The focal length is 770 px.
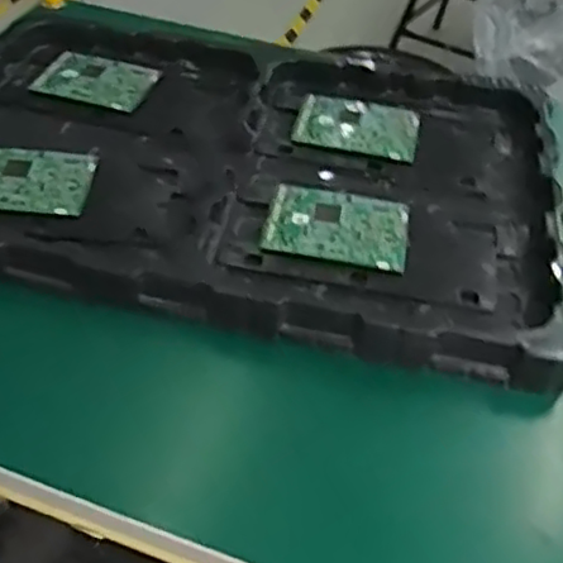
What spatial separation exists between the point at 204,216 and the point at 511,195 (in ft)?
0.748

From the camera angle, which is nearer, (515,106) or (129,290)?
(129,290)

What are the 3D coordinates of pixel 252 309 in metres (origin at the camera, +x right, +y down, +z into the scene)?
(-0.018, 0.016, 0.461)

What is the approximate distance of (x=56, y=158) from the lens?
1.825 ft

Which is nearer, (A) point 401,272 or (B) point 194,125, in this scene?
(A) point 401,272

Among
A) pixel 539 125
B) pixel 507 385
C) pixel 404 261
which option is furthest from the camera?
pixel 539 125

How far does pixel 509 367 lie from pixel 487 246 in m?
0.109

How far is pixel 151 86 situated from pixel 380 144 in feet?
0.657

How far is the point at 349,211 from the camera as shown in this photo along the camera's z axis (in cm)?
54.4

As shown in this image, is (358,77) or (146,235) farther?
(358,77)

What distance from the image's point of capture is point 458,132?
2.067 ft

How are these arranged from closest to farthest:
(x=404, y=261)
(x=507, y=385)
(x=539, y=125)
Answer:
1. (x=507, y=385)
2. (x=404, y=261)
3. (x=539, y=125)

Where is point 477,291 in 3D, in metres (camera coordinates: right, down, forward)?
(0.124, 0.006, 0.506)

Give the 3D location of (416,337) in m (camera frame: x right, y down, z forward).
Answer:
(0.077, 0.031, 0.452)

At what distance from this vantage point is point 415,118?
63.0cm

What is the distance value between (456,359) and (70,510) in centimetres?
23.1

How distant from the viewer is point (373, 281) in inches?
19.89

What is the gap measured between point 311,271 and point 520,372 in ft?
0.461

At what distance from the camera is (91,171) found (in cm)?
55.5

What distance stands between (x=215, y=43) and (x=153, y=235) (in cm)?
23.4

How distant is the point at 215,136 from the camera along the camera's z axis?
598 millimetres

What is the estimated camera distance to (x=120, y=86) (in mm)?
641

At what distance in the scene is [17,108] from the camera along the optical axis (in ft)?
2.008
